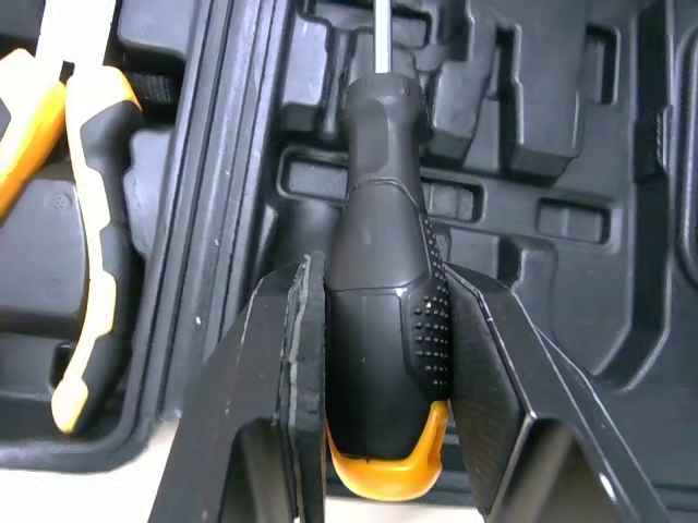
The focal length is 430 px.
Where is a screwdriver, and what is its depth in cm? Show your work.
Pixel: (378, 206)
Edge pixels: (331, 251), (438, 250)
Size in pixels = √((438 − 331)² + (251 − 250)²) = 107 px
True size ≈ 2.1 cm
Depth = focal length × true size / size in pixels = 430 × 2.1 / 107 = 8.4 cm
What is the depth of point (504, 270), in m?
0.125
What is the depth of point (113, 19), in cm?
11.6
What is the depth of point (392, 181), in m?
0.090
